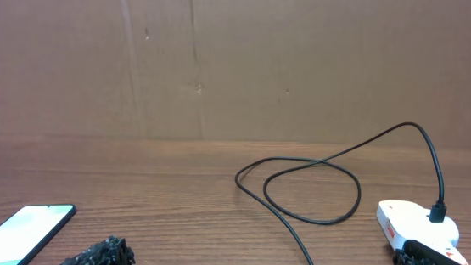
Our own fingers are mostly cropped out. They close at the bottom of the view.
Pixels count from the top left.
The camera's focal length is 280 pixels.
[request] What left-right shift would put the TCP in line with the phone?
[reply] left by 30.9 centimetres
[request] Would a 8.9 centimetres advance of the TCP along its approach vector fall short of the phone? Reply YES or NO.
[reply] YES
